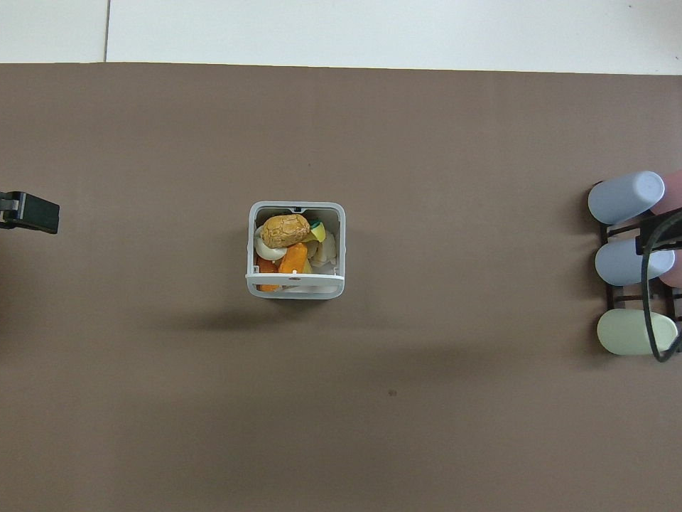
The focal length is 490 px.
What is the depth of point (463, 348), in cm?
86.2
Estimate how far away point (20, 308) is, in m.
0.85
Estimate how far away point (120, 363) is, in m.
0.85
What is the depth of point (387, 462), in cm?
83.3
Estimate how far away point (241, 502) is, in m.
0.82
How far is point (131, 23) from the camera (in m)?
0.94
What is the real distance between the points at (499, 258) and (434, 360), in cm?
22.2
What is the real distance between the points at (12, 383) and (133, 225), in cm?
33.8
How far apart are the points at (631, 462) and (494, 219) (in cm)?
48.0
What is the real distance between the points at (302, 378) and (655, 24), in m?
0.97
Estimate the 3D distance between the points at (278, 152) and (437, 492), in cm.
65.8
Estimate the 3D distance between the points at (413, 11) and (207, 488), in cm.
96.3
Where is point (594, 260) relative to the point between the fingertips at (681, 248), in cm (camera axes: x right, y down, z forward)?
10.5, 1.6, 34.0
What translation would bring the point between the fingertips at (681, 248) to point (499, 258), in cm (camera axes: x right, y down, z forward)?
-5.9, 1.3, 35.5
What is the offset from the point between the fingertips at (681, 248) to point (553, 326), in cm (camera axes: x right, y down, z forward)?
2.8, 13.4, 33.3
